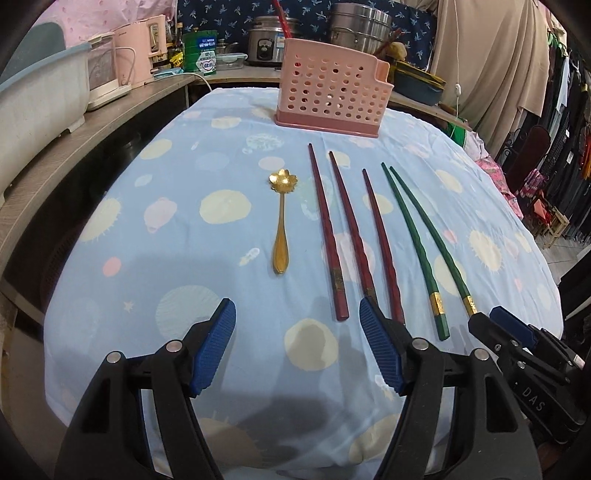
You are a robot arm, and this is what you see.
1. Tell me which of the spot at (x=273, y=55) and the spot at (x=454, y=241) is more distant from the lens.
The spot at (x=273, y=55).
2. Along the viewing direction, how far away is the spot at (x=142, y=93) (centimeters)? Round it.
Approximately 38 cm.
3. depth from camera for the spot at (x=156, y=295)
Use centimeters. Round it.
Approximately 13 cm.
